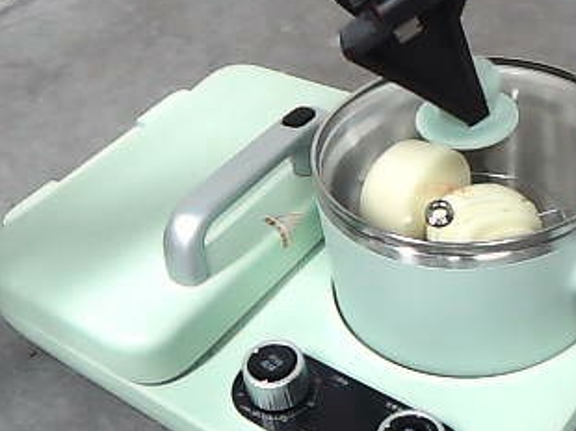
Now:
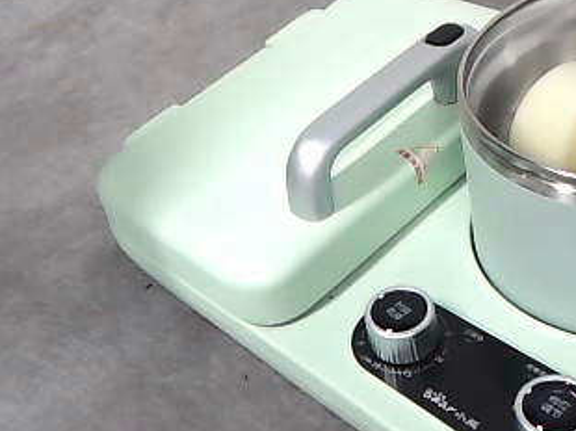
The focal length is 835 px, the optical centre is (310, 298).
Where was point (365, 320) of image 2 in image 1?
[242, 373]
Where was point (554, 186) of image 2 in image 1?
[397, 250]
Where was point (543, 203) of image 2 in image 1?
[389, 263]
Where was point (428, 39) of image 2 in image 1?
[284, 121]
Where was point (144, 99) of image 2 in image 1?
[19, 173]
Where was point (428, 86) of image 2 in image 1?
[287, 162]
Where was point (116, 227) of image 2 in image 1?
out of view
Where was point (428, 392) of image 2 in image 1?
out of view
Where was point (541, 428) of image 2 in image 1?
out of view
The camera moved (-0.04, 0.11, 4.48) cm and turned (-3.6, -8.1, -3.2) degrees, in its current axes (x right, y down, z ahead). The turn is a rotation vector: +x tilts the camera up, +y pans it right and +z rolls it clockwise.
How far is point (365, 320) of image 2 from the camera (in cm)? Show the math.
In image 1: (242, 373)
Lens distortion: small
With the camera's turn undone = (242, 373) rotated by (3.6, 8.1, 3.2) degrees = (358, 320)
Disparity in x = 358 - 365 = -7 px, too small to triangulate
Depth by eye ≈ 38.9 cm
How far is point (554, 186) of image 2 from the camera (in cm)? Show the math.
In image 1: (397, 250)
Lens distortion: small
With the camera's turn undone = (397, 250) rotated by (3.6, 8.1, 3.2) degrees = (524, 204)
Disparity in x = 524 - 554 = -30 px
Pixels from centre = 524 - 310 = 214 px
Depth = (focal length * move right - pixels from centre * move ahead) / disparity = (835 * (-0.04) - 214 * 4.48) / (-30) = (-33.4 - 958.72) / (-30) = -992.12 / (-30) = 33.1 cm
